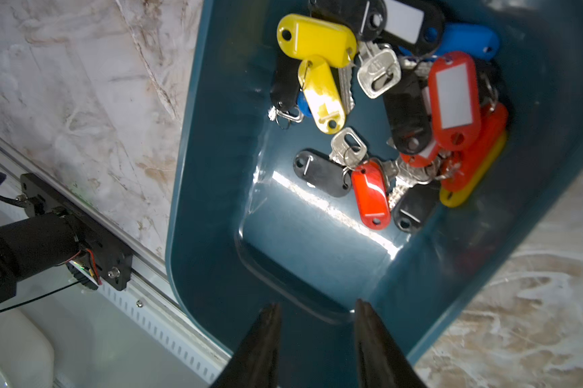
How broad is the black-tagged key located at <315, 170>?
Best guess: 0.9 inches.

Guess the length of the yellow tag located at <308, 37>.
I'd say 1.9 inches.

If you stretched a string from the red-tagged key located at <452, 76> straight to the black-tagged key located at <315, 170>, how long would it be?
Estimated: 4.0 inches.

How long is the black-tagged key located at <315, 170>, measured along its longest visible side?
1.9 inches end to end.

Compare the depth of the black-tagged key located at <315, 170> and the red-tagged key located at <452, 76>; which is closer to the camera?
The red-tagged key, by the look of it.

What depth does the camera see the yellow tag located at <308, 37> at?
That's 5.3 inches.

